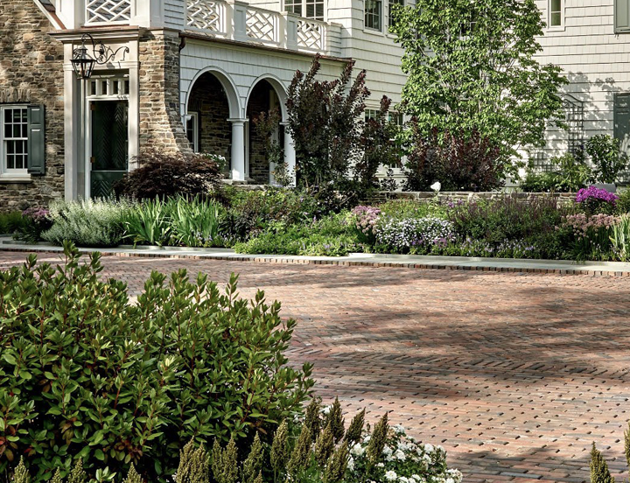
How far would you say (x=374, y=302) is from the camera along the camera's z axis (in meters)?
13.8

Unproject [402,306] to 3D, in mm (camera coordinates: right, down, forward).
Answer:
(1086, 799, 13431)

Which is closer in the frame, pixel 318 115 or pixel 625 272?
pixel 625 272

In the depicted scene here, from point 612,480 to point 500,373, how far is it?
551 centimetres

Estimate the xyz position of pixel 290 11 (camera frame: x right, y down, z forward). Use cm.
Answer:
(-67, -609, 2867)

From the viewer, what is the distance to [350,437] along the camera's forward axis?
16.7 feet

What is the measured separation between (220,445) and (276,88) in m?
23.1

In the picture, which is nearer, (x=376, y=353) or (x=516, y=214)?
(x=376, y=353)

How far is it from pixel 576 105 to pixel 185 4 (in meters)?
10.2

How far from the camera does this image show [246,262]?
1948 cm

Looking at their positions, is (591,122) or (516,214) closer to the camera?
(516,214)

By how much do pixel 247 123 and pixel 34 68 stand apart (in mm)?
5130

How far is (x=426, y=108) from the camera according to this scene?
26.5 meters

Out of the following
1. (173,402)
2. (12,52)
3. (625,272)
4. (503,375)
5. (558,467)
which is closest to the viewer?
(173,402)

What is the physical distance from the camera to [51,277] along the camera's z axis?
499 centimetres

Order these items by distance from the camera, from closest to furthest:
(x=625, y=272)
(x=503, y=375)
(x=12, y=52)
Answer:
(x=503, y=375) < (x=625, y=272) < (x=12, y=52)

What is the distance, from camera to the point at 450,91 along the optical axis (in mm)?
25939

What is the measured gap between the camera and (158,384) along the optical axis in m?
4.55

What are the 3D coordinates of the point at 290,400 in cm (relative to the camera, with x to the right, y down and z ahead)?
(-11, 71, 496)

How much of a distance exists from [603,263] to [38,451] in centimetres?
1456

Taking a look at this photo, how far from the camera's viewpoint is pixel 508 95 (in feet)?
85.3

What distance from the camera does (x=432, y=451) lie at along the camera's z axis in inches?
205

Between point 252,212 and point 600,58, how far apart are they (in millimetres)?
10527
